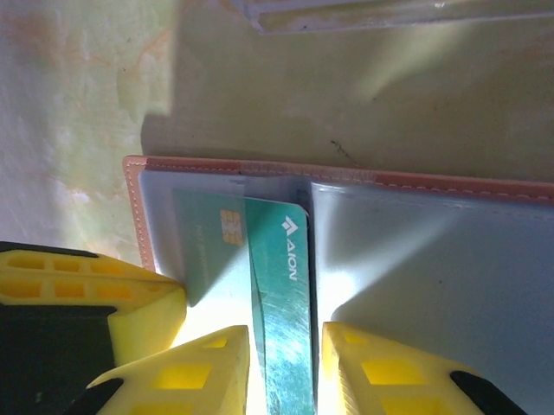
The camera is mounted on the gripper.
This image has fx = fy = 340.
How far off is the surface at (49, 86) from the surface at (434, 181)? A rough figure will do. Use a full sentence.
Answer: The surface at (49, 86) lies at a distance from the surface at (434, 181) of about 178 mm.
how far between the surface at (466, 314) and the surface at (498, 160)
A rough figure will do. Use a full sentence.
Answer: In the real scene, the surface at (466, 314) and the surface at (498, 160) are separated by 36 mm, point to point.
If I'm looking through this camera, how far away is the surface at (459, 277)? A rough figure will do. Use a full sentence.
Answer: The surface at (459, 277) lies at roughly 76 mm from the camera.
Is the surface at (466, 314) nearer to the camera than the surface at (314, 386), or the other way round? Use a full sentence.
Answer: Of the two, the surface at (314, 386) and the surface at (466, 314), the one nearest the camera is the surface at (466, 314).
